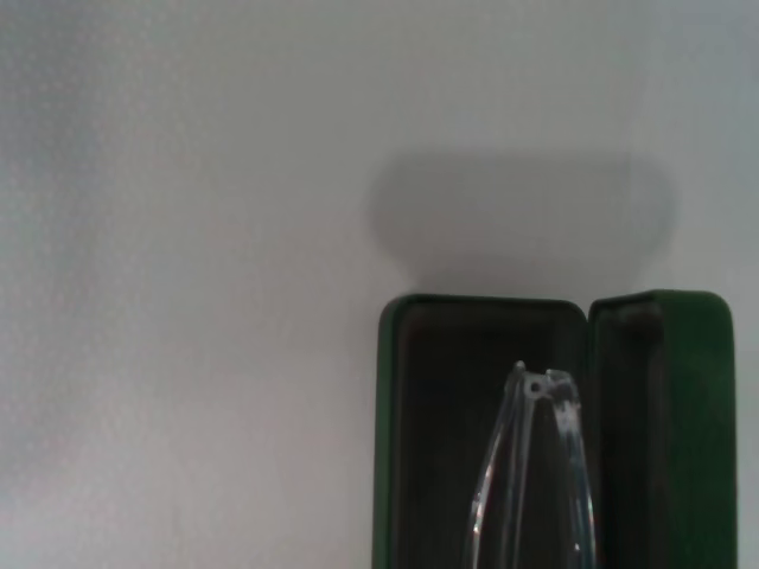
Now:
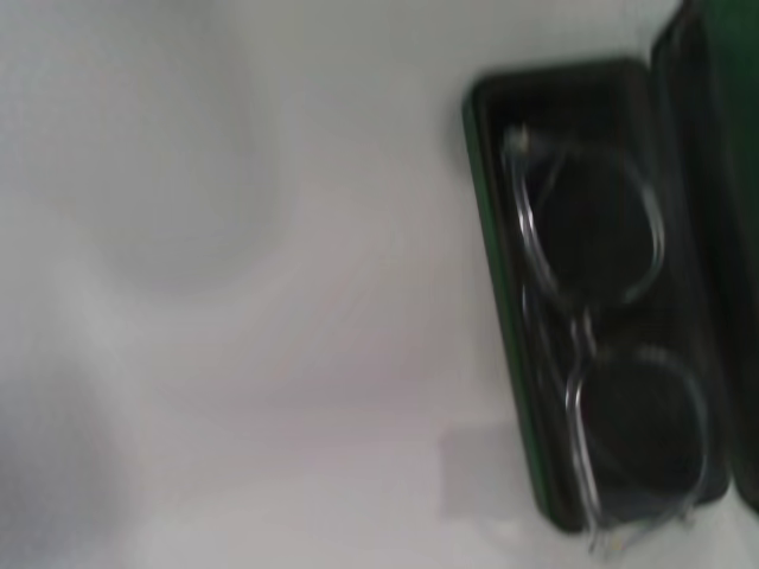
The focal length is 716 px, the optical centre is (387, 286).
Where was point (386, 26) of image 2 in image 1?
[275, 265]
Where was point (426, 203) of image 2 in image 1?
[255, 479]
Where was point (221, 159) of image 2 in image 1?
[19, 367]
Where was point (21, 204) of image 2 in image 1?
out of view
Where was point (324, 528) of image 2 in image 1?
out of view
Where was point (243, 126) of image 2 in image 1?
[63, 334]
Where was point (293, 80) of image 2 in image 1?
[145, 295]
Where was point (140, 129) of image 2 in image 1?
out of view
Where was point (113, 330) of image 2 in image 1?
out of view
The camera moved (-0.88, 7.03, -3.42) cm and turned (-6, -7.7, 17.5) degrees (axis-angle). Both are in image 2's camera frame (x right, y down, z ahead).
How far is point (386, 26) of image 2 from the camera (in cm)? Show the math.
Same point in image 1: (275, 265)
Lens distortion: small
Without the rotation = (275, 265) rotated by (6, 7.7, -17.5) degrees = (358, 211)
Shift in y = 211 - 26 = 185 px
Pixels from centre = 211 - 286 = -75 px
Depth = (focal length * move down - pixels from centre * move ahead) / shift = (716 * 7.03 - (-75) * (-3.42)) / 185 = (5033.48 - 256.5) / 185 = 4776.98 / 185 = 25.8 cm
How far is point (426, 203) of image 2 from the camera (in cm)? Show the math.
Same point in image 1: (255, 479)
Lens distortion: small
Without the rotation = (255, 479) rotated by (6, 7.7, -17.5) degrees = (404, 415)
Shift in y = 415 - 203 = 212 px
Pixels from centre = 415 - 286 = 129 px
Depth = (focal length * move down - pixels from centre * move ahead) / shift = (716 * 7.03 - 129 * (-3.42)) / 212 = (5033.48 - (-441.18)) / 212 = 5474.66 / 212 = 25.8 cm
